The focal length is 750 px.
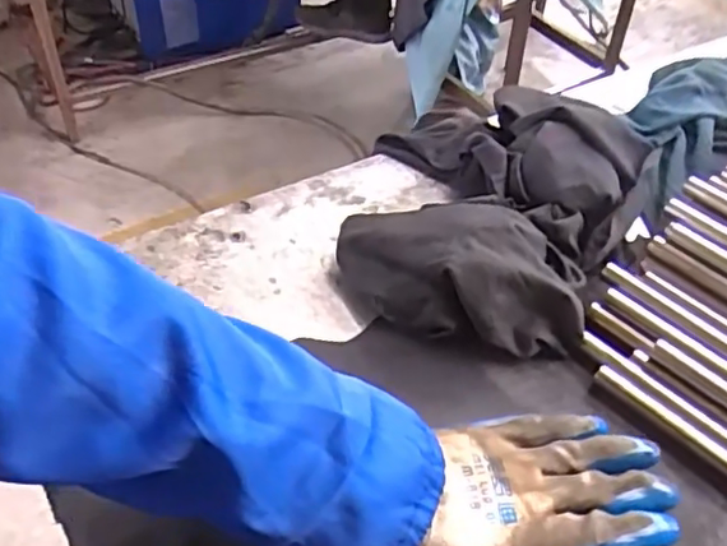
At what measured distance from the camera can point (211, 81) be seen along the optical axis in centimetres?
191.3

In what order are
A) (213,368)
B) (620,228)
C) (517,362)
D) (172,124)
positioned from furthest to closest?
(172,124) → (620,228) → (517,362) → (213,368)

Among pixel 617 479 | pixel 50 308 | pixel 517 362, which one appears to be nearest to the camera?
pixel 50 308

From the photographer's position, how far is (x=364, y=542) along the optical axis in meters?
0.331

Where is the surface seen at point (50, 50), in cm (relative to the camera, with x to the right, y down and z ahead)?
(-77.3, -55.0, 184.1)

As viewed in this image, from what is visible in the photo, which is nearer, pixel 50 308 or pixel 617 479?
pixel 50 308

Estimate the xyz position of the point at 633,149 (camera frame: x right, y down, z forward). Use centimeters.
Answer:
(22.0, -10.1, 60.9)

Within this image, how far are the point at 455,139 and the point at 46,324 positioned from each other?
0.426 meters

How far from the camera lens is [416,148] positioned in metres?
0.639

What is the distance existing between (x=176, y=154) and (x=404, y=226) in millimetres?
1302

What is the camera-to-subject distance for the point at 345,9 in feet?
6.380

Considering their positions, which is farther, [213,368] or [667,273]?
[667,273]

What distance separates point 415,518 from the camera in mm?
342

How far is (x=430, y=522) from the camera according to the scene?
1.142ft

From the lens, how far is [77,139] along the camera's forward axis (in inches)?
68.73

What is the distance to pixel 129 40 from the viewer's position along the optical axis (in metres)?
2.008

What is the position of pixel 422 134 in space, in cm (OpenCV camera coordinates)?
(5.2, -12.1, 65.3)

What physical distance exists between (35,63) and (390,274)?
1.706m

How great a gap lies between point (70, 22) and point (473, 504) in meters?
2.074

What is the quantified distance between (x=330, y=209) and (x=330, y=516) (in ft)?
1.011

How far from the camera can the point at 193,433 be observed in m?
0.298

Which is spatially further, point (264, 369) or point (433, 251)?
point (433, 251)

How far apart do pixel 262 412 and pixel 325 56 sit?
1799 millimetres
